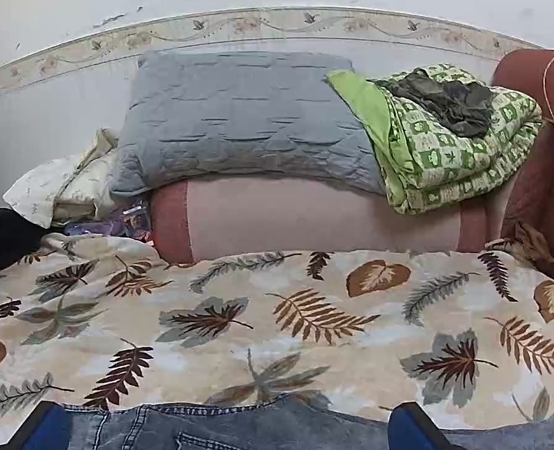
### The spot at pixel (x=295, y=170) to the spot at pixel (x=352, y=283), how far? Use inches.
Just about 10.7 inches.

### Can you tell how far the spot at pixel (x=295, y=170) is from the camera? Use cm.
Around 81.4 centimeters.

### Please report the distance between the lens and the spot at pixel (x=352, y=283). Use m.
Somewhere near 0.700 meters.

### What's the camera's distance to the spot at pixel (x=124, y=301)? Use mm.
640 millimeters from the camera.

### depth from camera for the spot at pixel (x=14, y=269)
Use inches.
28.8 inches from the camera.

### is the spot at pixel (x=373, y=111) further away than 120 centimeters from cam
no

